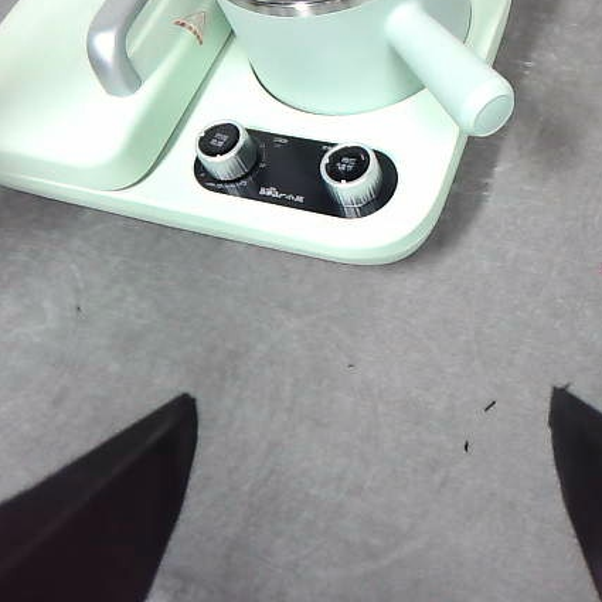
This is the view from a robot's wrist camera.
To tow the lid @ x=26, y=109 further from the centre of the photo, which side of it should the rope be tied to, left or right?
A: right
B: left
B

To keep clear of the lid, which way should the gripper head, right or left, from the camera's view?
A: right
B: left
A

